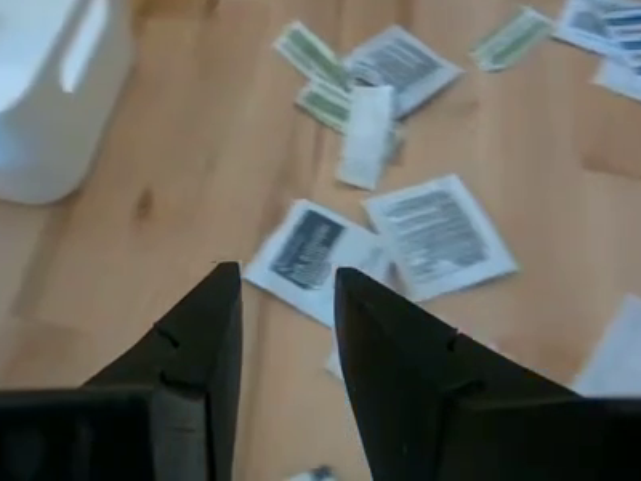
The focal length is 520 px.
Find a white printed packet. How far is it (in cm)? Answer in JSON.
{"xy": [318, 242], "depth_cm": 24.7}
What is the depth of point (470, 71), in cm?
29.4
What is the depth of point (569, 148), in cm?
26.6
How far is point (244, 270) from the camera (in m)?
0.246
